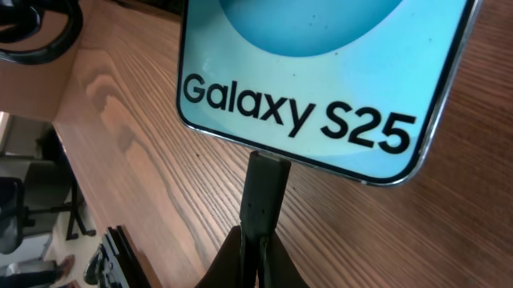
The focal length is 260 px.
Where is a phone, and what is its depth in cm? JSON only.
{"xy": [316, 77], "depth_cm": 6.1}
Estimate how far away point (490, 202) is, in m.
0.151
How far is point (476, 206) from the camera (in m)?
0.155
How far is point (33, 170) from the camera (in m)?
1.617
